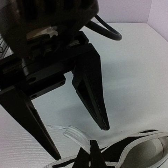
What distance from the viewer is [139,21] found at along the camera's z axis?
21.89 inches

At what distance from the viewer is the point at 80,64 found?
11.0 cm

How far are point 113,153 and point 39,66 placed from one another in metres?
0.138

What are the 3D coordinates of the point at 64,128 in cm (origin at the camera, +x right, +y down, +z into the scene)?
(-3.8, 8.8, 22.6)

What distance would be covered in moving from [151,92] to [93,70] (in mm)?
228

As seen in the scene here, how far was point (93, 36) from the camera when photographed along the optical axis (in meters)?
0.446

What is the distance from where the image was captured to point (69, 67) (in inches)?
4.66

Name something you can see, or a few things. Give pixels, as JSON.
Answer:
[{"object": "white lace", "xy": [73, 134]}]

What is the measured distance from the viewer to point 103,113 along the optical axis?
0.361 ft

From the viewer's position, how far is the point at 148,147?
158mm

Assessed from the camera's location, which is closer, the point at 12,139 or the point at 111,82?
the point at 12,139

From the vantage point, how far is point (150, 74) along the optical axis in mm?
307

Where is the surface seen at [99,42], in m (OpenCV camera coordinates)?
(0.055, -0.148, 0.414)

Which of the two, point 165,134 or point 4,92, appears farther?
point 165,134

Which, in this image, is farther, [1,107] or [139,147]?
[1,107]

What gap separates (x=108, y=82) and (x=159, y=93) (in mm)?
138

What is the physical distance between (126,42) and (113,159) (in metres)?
0.401

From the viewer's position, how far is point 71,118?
0.788 feet
